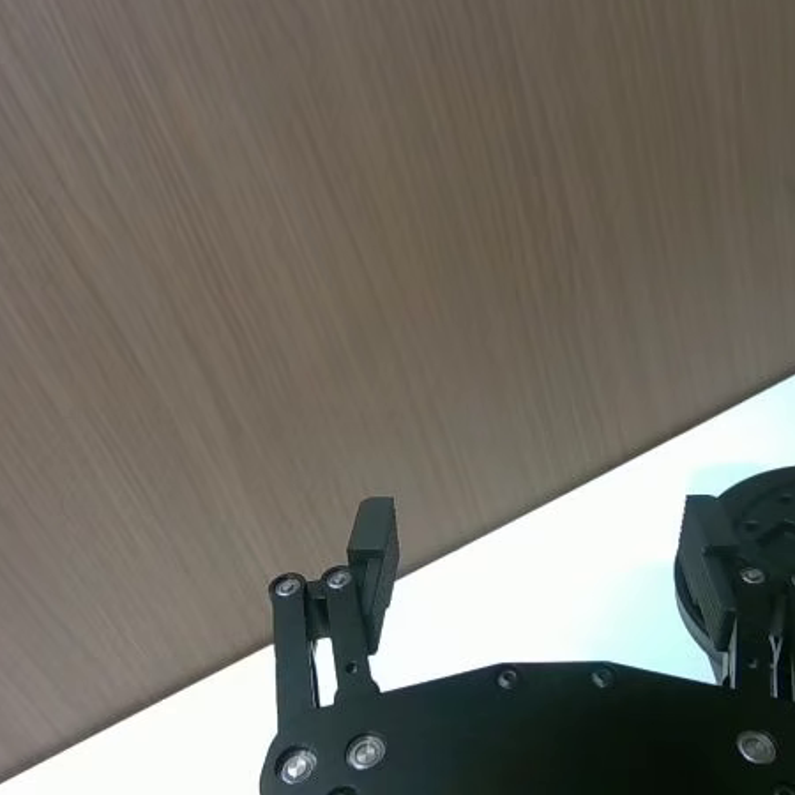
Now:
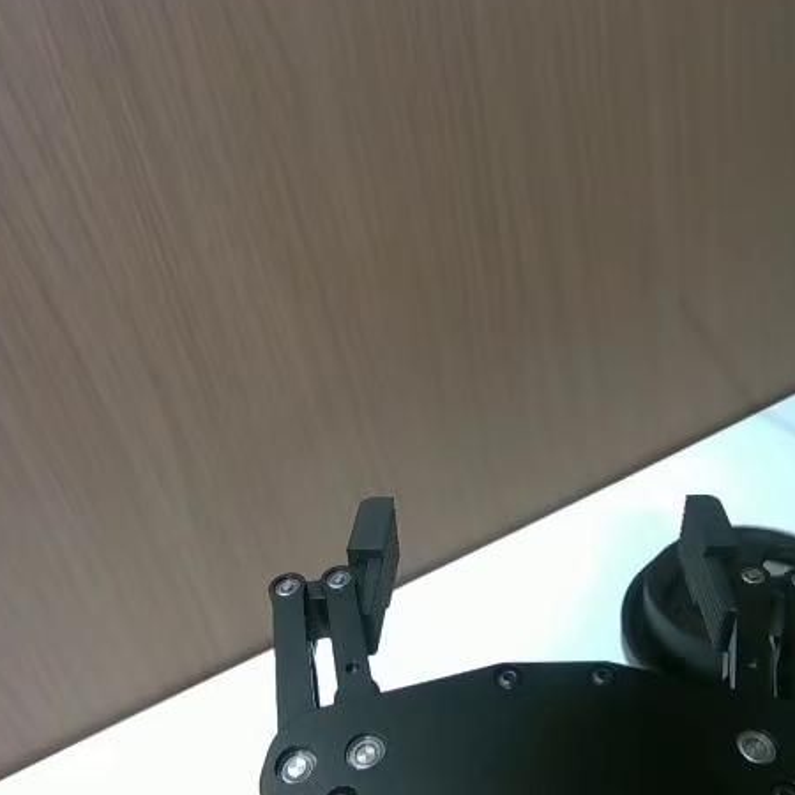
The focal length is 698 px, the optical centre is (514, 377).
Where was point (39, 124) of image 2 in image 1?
[47, 85]
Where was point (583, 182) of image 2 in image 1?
[627, 106]
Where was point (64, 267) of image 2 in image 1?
[88, 232]
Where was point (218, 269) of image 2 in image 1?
[241, 224]
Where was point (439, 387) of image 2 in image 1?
[484, 337]
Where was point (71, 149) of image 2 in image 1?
[81, 109]
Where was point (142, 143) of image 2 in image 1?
[151, 98]
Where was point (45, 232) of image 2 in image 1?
[65, 197]
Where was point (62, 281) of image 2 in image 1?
[87, 246]
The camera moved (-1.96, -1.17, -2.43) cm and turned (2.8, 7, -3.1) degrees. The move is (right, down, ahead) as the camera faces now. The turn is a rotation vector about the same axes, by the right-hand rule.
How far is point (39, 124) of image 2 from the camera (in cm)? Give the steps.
Same point in image 1: (47, 85)
Lens distortion: small
Without the rotation = (47, 85) rotated by (-2.8, -7, 3.1) degrees = (-58, 70)
Parallax in x = -58 - 39 = -97 px
Pixels from centre = -58 - 514 = -572 px
Depth = (focal length × move right - pixels from centre × move ahead) / parallax = (698 × (-1.96) - (-572) × (-2.43)) / (-97) = (-1368.08 - 1389.96) / (-97) = -2758.04 / (-97) = 28.4 cm
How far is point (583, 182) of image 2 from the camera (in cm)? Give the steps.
Same point in image 1: (627, 106)
Lens distortion: small
Without the rotation = (627, 106) rotated by (-2.8, -7, 3.1) degrees = (553, 152)
Parallax in x = 553 - 583 = -30 px
Pixels from centre = 553 - 514 = 39 px
Depth = (focal length × move right - pixels from centre × move ahead) / parallax = (698 × (-1.96) - 39 × (-2.43)) / (-30) = (-1368.08 - (-94.77)) / (-30) = -1273.31 / (-30) = 42.4 cm
